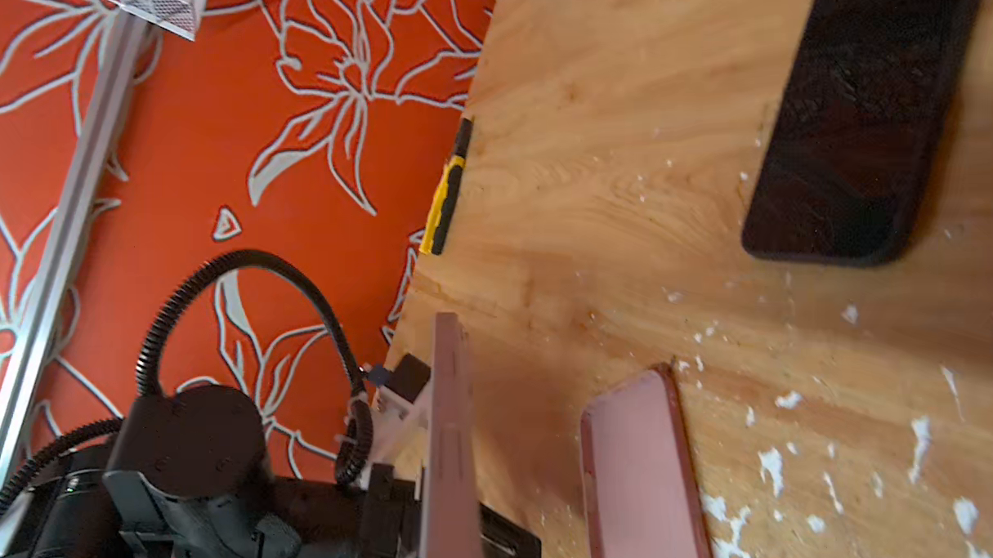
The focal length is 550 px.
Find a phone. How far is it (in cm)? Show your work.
Location: (878, 59)
Endpoints: (794, 61), (947, 108)
Size in the image = sqrt((947 - 794)**2 + (108 - 61)**2) = 160 px
Real size ~ 7.9 cm
Depth = focal length * real size / size in the image = 550 * 7.9 / 160 = 27.2 cm
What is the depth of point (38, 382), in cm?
67.4
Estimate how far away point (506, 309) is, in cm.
51.9
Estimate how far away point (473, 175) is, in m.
0.689
